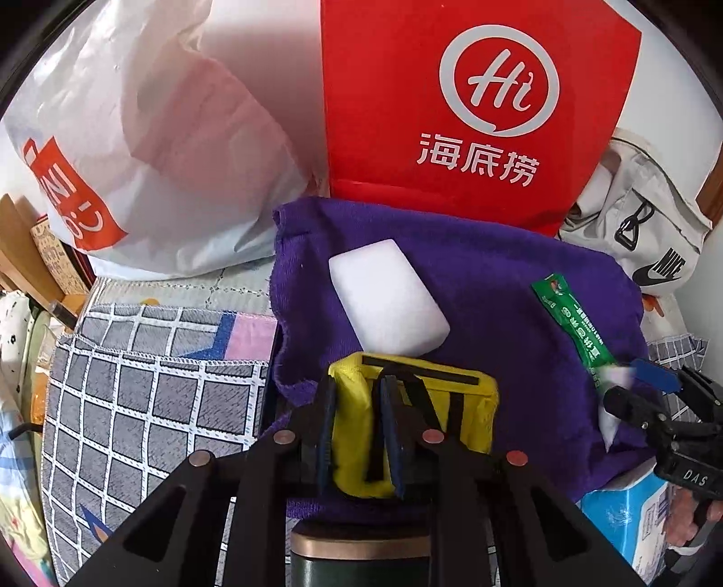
camera-to-spot at pixel (322, 331) distance	7 inches.
the spot at pixel (312, 213)-the red paper bag near (475, 104) closer to camera	The red paper bag near (475, 104).
measured depth of the white plastic bag near (149, 149)	3 inches.
distance between the white sponge block near (389, 298) and the white plastic bag near (149, 149)	6 inches.
extra depth of the purple towel near (488, 289) over the spot at pixel (133, 195)	4 inches.
the white sponge block near (389, 298) depth from viewpoint	7 inches.
the grey checked cloth near (149, 407) distance to camera	6 inches.
the green snack packet near (571, 319) camera distance	8 inches.
